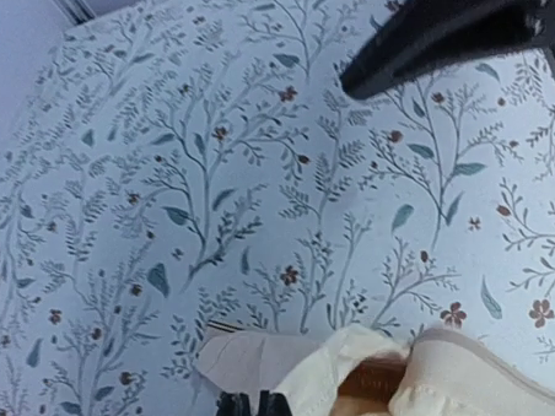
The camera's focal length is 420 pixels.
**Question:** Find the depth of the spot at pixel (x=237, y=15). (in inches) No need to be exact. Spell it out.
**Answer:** nineteen inches

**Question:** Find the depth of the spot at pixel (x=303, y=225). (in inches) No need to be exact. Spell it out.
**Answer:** thirteen inches

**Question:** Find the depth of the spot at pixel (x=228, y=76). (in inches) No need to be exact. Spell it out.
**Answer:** seventeen inches

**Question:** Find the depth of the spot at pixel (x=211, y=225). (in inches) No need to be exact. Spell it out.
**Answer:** fourteen inches

